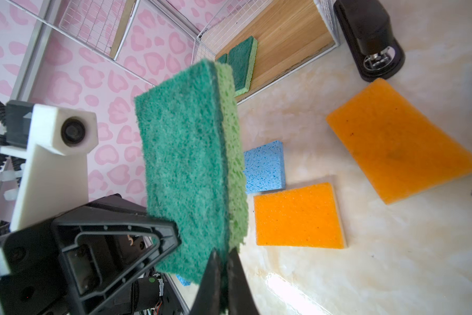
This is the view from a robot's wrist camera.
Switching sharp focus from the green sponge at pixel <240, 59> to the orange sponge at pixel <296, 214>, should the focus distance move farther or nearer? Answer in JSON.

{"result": "nearer"}

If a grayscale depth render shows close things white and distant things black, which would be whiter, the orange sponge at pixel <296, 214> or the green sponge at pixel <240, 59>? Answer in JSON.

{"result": "the orange sponge"}

